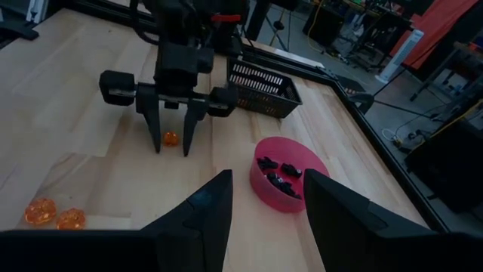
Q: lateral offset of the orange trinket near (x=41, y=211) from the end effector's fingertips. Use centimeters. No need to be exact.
Approximately 21 cm to the left.
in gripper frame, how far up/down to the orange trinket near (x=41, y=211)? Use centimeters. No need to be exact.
Shift 9 cm down.
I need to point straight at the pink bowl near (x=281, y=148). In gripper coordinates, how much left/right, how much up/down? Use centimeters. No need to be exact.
It's 5 cm to the right and 10 cm down in the gripper's frame.
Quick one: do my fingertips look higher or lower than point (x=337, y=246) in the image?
In the image, the fingertips appear higher than point (x=337, y=246).
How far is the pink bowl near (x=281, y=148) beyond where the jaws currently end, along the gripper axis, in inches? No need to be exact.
Something like 11 in.
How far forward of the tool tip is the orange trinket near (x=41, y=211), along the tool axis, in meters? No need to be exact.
0.10 m forward.
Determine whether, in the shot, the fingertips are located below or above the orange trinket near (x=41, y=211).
The fingertips appear above the orange trinket near (x=41, y=211) in the shot.
